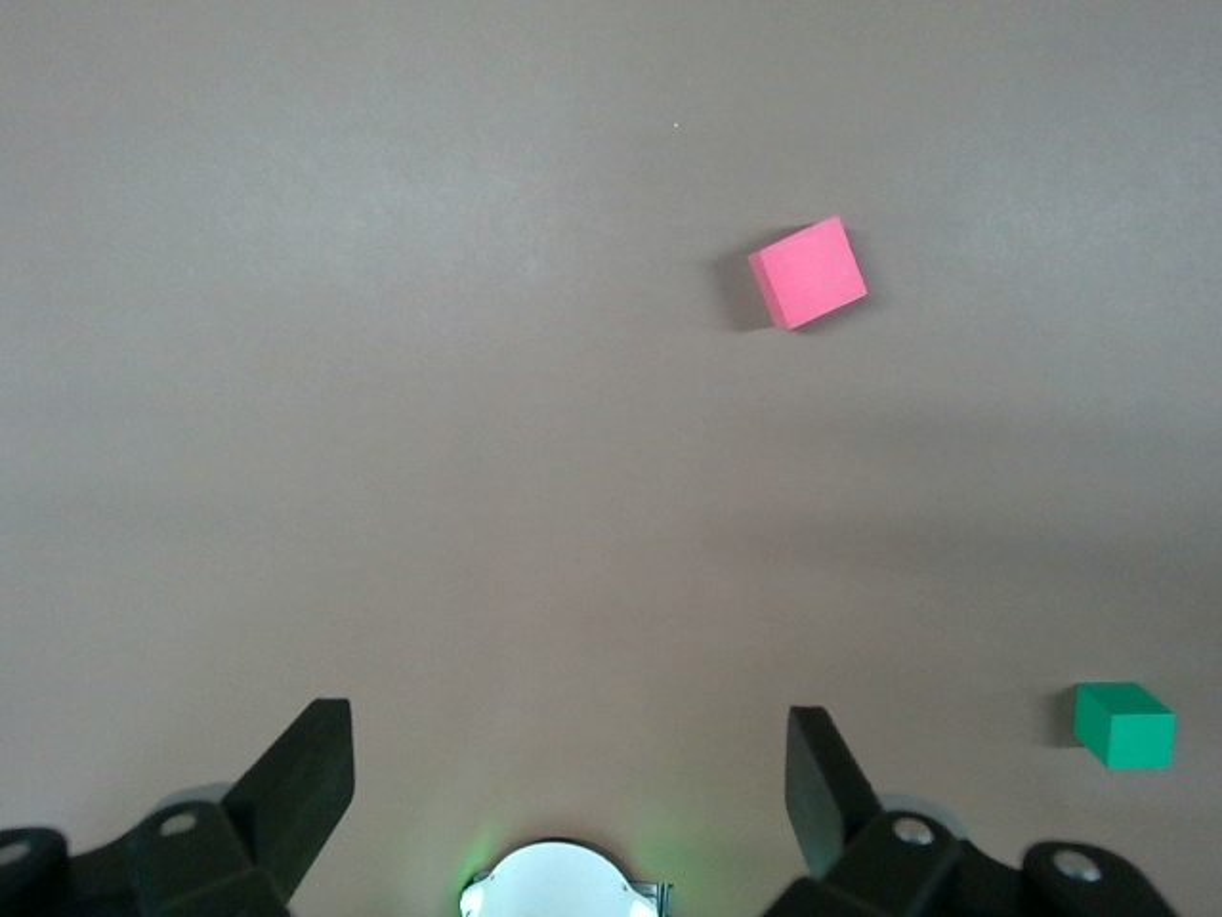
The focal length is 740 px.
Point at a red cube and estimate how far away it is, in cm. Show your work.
Position in the image: (810, 276)
Opposite edges: (763, 294), (854, 256)
Size in pixels = sqrt((854 - 763)^2 + (294 - 256)^2) = 99 px
True size ≈ 6.7 cm
Distance = focal length * true size / size in pixels = 740 * 6.7 / 99 = 50.1 cm
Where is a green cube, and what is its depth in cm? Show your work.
Position in the image: (1121, 726)
Opposite edges: (1122, 682), (1122, 768)
Size in pixels = 768 - 682 = 86 px
True size ≈ 7.1 cm
Distance = focal length * true size / size in pixels = 740 * 7.1 / 86 = 61.1 cm
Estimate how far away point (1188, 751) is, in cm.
64.4
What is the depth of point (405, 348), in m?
0.602
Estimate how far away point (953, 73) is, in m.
0.536
